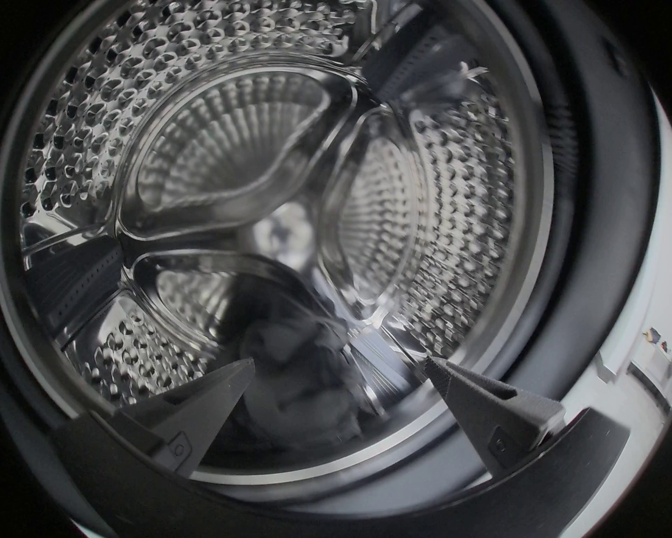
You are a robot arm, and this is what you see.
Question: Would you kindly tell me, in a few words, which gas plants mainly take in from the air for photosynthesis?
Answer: Carbon dioxide

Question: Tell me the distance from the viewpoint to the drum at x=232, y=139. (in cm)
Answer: 17.8 cm

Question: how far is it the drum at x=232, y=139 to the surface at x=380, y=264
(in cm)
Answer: 30.7 cm

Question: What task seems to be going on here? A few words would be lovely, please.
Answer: Loading or unloading laundry

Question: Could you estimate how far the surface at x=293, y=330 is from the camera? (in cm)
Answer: 22.8 cm

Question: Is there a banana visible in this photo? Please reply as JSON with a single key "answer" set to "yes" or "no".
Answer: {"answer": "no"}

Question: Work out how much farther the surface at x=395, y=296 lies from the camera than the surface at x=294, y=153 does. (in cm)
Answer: 15.3 cm

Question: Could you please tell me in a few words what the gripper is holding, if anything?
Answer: Nothing, it's empty

